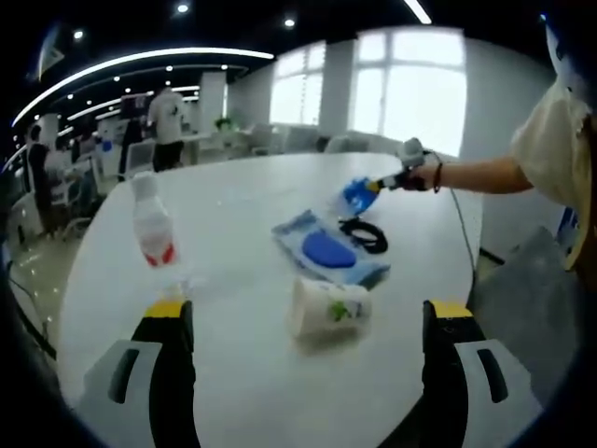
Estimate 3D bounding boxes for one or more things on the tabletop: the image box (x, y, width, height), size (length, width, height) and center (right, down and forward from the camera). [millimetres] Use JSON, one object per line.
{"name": "white paper cup", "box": [289, 277, 82, 59], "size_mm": [88, 46, 67], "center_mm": [35, 102, 202]}

